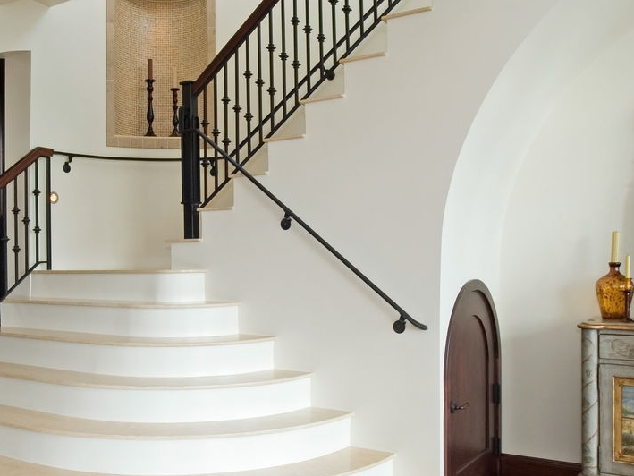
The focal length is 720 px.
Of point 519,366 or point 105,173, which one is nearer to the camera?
point 519,366

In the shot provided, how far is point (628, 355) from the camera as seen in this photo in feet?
12.4

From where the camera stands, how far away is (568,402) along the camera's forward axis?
433cm

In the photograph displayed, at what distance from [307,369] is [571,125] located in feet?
6.83

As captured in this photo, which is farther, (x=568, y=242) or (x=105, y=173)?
(x=105, y=173)

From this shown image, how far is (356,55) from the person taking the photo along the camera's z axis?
156 inches

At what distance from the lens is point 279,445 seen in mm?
3395

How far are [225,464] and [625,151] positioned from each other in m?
2.80

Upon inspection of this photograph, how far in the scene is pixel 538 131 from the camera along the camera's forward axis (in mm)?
4470

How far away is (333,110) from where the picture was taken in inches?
157

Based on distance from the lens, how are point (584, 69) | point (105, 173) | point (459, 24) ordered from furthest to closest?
point (105, 173) > point (584, 69) > point (459, 24)

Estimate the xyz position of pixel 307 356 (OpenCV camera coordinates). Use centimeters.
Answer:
(-7, 66, 400)

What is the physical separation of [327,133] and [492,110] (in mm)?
850

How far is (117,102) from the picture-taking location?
582 cm

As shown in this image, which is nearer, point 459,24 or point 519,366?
point 459,24

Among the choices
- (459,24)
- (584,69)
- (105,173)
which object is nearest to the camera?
(459,24)

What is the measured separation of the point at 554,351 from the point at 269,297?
5.51ft

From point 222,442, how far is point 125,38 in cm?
402

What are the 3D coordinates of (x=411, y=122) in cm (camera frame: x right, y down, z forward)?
(46, -58, 375)

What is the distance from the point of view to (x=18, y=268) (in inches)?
200

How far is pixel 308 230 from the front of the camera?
395cm

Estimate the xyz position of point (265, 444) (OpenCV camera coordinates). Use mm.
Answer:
(-254, 968, 3339)

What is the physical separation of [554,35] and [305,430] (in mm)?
2268
